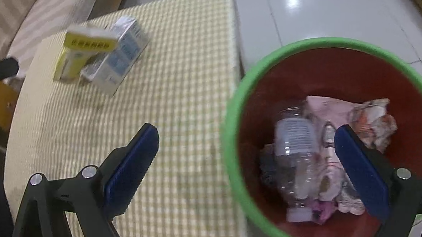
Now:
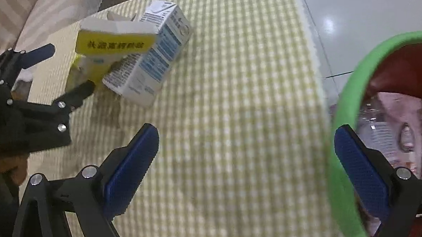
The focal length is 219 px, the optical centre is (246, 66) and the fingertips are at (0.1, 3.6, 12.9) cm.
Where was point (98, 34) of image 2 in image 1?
[79, 35]
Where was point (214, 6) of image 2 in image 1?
[167, 21]
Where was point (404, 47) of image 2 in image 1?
[308, 51]
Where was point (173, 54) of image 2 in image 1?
[133, 56]
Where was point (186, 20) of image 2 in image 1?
[144, 32]
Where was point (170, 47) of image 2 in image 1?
[130, 51]
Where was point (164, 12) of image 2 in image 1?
[126, 25]
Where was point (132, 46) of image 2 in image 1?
[101, 46]
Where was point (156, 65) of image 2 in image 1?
[119, 63]
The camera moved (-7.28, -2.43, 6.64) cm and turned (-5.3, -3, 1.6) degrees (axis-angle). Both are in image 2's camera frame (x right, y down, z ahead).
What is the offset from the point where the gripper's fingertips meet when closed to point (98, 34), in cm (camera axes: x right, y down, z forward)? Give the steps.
Same point in image 1: (79, 35)
Lens distortion: too large to triangulate
Estimated depth ≈ 14.0 cm
Right of the camera ≈ -11.4 cm
Down from the camera ≈ -2.5 cm
From the fingertips = (right, down, depth) - fingertips = (-11.4, -2.5, 14.0) - (0.1, 3.6, 12.9) = (-11.5, -6.1, 1.1) cm
Between the fingers? no
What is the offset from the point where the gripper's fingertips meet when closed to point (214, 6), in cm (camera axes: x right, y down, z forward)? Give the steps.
Same point in image 1: (167, 21)
Lens distortion: too large to triangulate
Estimated depth ≈ 27.7 cm
Right of the camera ≈ -4.2 cm
Down from the camera ≈ -7.9 cm
From the fingertips = (right, down, depth) - fingertips = (-4.2, -7.9, 27.7) - (0.1, 3.6, 12.9) = (-4.3, -11.5, 14.8) cm
Between the fingers? no
